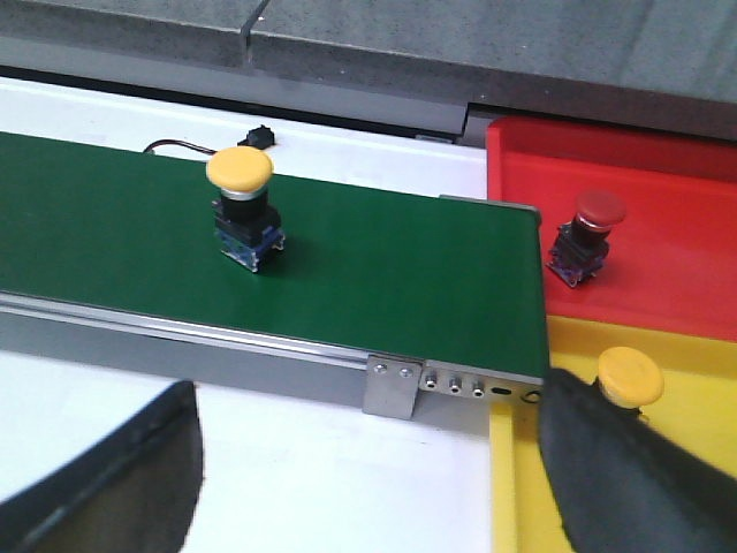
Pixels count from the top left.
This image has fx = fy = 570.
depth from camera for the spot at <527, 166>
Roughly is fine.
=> ~23 inches
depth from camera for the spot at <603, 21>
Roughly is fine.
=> ~24 inches
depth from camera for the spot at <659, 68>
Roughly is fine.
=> ~21 inches
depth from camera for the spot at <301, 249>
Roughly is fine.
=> ~16 inches
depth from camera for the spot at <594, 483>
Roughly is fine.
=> ~4 inches
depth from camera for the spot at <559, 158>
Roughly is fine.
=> ~23 inches
